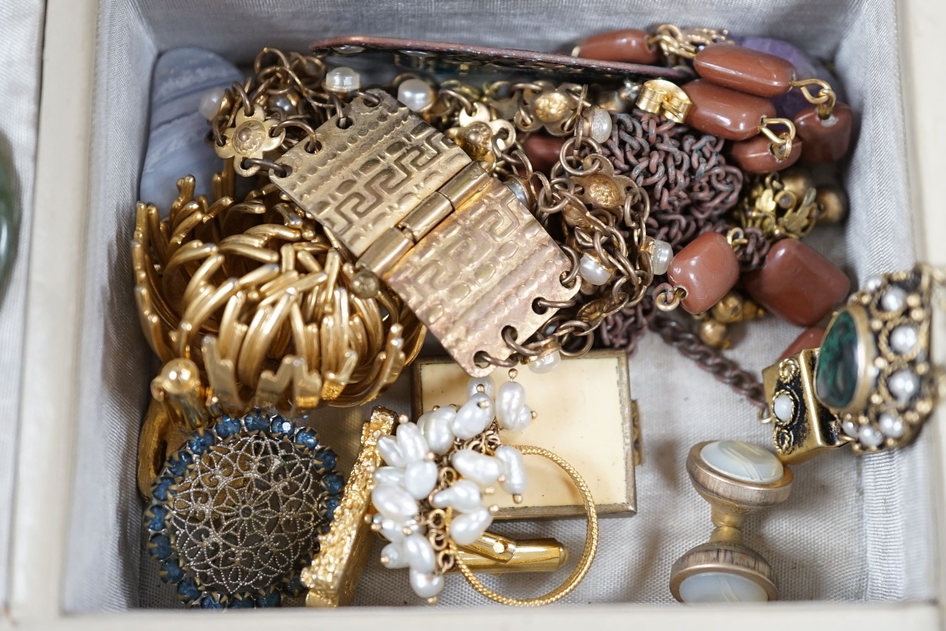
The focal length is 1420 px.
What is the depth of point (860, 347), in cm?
19.7
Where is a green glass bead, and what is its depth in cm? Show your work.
Pixel: (839, 362)
Opposite edges: (834, 408), (845, 311)
Size in pixels = √((845 − 834)² + (408 − 311)²) = 98 px
Real size ≈ 1.4 cm
Depth = focal length × real size ÷ size in pixels = 1420 × 1.4 ÷ 98 = 20.3 cm
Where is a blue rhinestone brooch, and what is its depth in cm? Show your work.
Pixel: (241, 510)
Opposite edges: (179, 597), (303, 428)
Size in pixels = √((303 − 179)² + (597 − 428)²) = 210 px
Real size ≈ 3.1 cm
Depth = focal length × real size ÷ size in pixels = 1420 × 3.1 ÷ 210 = 21.0 cm
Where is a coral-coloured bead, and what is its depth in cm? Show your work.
Pixel: (798, 284)
Opposite edges: (748, 273), (846, 294)
Size in pixels = √((846 − 748)² + (294 − 273)²) = 100 px
Real size ≈ 1.6 cm
Depth = focal length × real size ÷ size in pixels = 1420 × 1.6 ÷ 100 = 22.7 cm
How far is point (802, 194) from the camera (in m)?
0.229
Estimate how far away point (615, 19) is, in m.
0.232
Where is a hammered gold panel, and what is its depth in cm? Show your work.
Pixel: (482, 277)
Opposite edges: (435, 336), (532, 217)
Size in pixels = √((532 − 435)² + (336 − 217)²) = 154 px
Real size ≈ 2.3 cm
Depth = focal length × real size ÷ size in pixels = 1420 × 2.3 ÷ 154 = 21.2 cm
